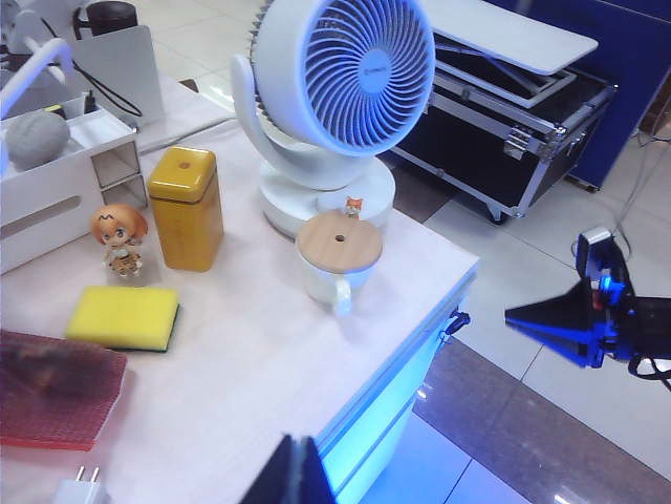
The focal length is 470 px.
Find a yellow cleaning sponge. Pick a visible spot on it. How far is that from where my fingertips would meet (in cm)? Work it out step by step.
Where the fingertips would meet: pixel (297, 444), depth: about 9.5 cm
Yellow cleaning sponge: pixel (115, 317), depth: about 51.9 cm
Ahead = object depth - fingertip depth = 51.9 - 9.5 = 42.4 cm
Right of the fingertips: about -23.9 cm
Down from the fingertips: about 3.2 cm
Straight-line distance = sqrt(ahead^2 + right^2 + down^2) = sqrt(42.4^2 + (-23.9)^2 + 3.2^2) = 48.8 cm
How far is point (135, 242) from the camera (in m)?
0.570
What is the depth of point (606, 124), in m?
1.954
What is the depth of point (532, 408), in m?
1.378
